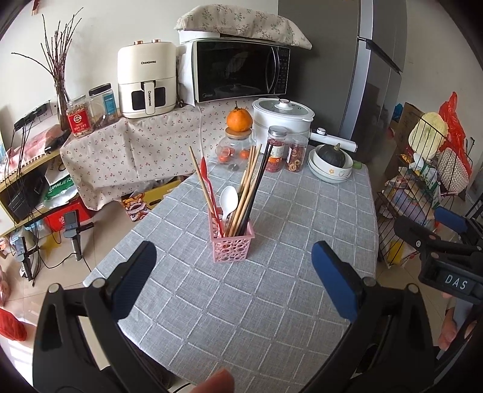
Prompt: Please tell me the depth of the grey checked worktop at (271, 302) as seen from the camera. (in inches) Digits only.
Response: 12.1

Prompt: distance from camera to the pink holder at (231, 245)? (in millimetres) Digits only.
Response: 327

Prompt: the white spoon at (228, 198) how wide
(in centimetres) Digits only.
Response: 3.5

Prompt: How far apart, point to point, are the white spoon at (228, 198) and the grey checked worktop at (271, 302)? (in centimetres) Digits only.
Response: 22.2

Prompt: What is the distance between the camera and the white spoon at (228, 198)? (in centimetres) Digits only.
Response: 34.5

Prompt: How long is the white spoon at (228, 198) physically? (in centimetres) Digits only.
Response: 5.5

